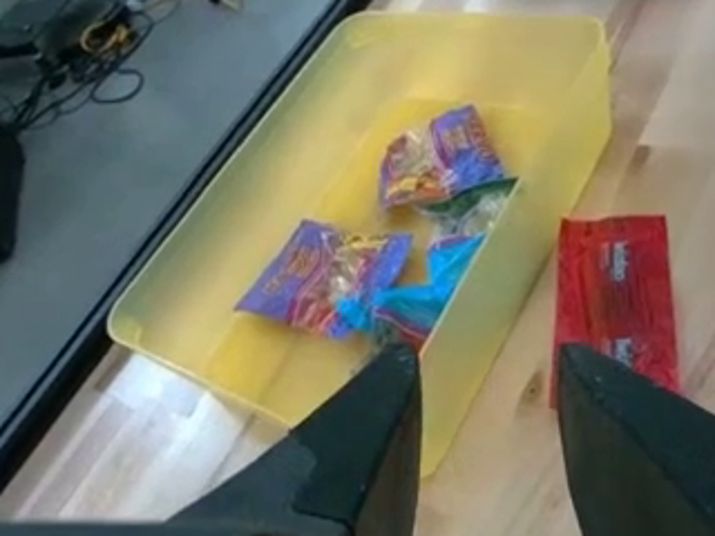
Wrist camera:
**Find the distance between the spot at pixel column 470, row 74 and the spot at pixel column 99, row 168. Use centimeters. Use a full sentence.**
The spot at pixel column 470, row 74 and the spot at pixel column 99, row 168 are 215.5 cm apart.

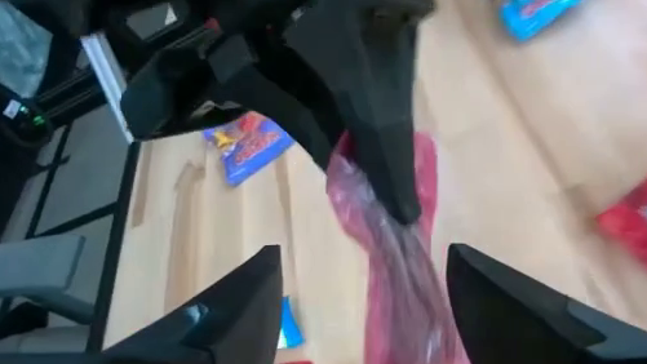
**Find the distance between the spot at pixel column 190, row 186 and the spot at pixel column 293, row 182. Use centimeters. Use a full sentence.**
The spot at pixel column 190, row 186 and the spot at pixel column 293, row 182 are 11.9 cm apart.

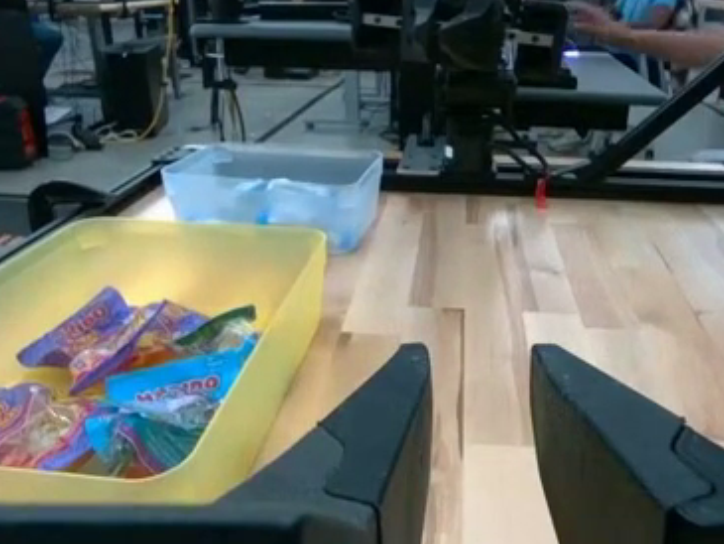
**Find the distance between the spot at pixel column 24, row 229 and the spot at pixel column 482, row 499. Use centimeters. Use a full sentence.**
The spot at pixel column 24, row 229 and the spot at pixel column 482, row 499 are 318.2 cm apart.

